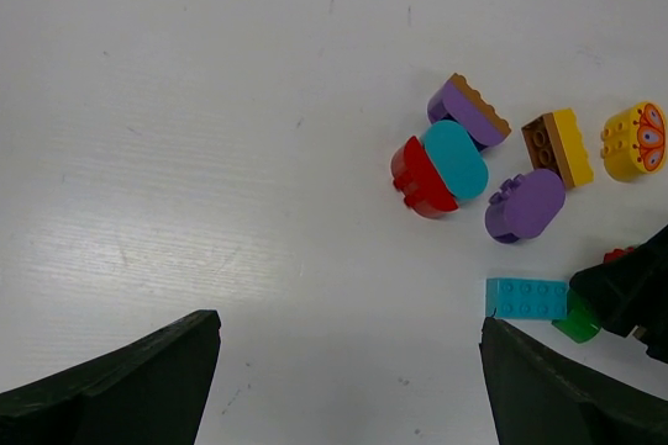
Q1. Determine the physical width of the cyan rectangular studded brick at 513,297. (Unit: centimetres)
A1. 3.0cm.

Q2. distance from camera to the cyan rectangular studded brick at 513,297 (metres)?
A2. 0.380m.

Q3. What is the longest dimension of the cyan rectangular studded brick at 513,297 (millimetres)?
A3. 66mm.

